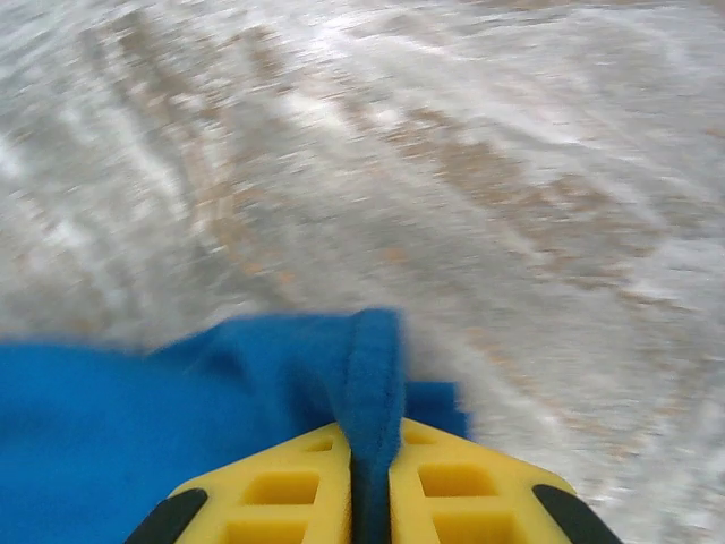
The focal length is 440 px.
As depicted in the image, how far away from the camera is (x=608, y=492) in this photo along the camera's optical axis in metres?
0.167

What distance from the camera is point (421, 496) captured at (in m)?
0.061

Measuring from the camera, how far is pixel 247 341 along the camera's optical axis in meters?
0.168

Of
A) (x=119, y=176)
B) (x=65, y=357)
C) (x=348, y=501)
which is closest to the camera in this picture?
(x=348, y=501)

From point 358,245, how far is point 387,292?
2.4 cm

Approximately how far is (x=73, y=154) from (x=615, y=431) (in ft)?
0.878

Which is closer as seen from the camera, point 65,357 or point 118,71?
point 65,357

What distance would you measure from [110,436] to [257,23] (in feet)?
0.651

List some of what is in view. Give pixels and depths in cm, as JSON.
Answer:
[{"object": "shirt", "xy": [114, 431], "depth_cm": 17.4}, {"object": "grey marbled table", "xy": [453, 170], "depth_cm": 19.5}]

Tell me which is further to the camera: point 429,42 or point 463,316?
point 429,42

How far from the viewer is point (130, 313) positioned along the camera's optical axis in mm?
193

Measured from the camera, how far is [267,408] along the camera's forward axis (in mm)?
160

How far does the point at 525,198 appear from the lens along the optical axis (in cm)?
19.0

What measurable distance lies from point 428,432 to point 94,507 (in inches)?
6.25

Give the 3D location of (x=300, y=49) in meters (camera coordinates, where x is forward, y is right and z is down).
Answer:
(0.211, -0.030, -0.107)

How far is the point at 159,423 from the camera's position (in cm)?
17.3

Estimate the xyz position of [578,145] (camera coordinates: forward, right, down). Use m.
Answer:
(0.193, 0.094, -0.056)

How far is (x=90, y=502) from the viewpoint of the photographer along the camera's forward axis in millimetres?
171
